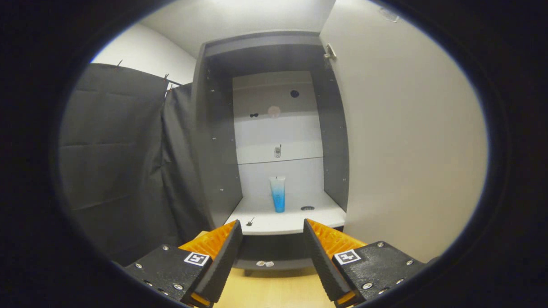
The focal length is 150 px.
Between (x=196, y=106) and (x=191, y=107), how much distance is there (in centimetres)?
1.4

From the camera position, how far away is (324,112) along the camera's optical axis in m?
0.471

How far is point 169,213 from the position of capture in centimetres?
74.2

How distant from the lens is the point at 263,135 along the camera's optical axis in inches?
22.75

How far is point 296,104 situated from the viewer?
567 millimetres

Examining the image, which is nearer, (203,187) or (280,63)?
(203,187)

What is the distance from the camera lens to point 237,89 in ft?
1.886

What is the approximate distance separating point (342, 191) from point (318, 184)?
0.643 feet

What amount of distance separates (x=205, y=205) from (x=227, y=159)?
20.8 cm

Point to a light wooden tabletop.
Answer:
(271, 292)

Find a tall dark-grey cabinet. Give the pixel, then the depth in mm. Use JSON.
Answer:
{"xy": [216, 161], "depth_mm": 406}

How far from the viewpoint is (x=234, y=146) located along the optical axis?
1.852 feet

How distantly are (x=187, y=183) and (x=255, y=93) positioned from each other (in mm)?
747

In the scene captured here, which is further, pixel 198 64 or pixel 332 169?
pixel 332 169

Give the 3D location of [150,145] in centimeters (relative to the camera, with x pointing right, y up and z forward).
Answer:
(-84.3, 7.9, 74.7)

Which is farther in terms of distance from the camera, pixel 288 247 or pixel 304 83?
pixel 304 83

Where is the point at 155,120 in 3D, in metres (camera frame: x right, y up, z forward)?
(-0.877, 0.300, 0.806)

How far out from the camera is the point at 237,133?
1.902ft

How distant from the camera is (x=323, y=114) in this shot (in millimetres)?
497
